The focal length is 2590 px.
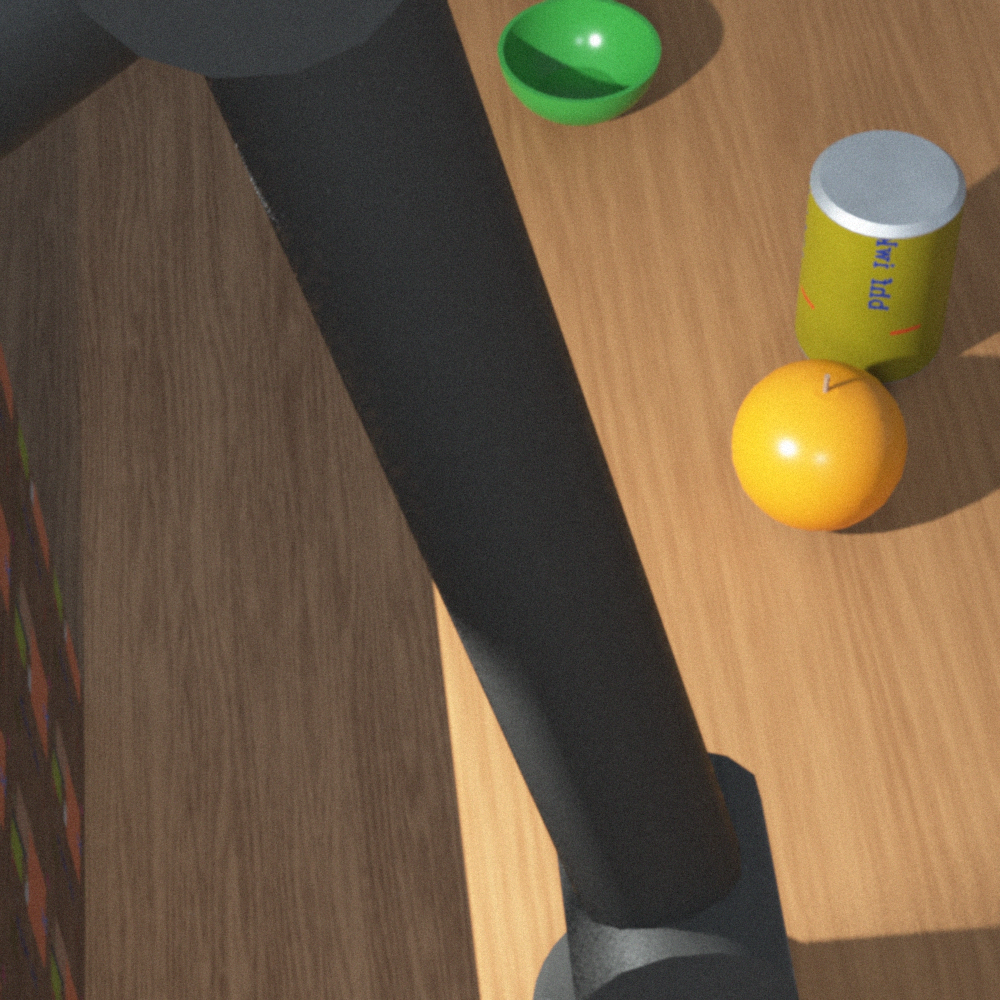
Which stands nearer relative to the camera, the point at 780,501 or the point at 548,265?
the point at 780,501

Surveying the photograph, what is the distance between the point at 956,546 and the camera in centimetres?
122.7

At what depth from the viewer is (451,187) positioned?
652mm

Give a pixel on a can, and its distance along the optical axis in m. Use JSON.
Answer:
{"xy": [879, 253], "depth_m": 1.219}

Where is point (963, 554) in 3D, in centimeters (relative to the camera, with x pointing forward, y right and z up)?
(122.4, 21.9, -2.6)

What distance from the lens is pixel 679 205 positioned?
137.9 cm

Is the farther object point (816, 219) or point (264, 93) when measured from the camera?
point (816, 219)

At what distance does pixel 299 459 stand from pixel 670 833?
159.5 centimetres

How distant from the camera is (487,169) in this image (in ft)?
2.18

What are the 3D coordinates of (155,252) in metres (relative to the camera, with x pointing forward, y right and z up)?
(2.635, -0.351, 0.252)

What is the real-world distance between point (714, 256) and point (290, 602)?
41.66 inches

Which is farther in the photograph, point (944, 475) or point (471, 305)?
point (944, 475)

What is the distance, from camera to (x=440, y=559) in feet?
2.52

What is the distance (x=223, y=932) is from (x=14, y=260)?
827 mm

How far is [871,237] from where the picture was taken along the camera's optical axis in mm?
1213

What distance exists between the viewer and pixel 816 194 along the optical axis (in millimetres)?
1228

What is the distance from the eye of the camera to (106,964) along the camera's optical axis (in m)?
2.11

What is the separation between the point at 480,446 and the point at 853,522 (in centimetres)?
51.9
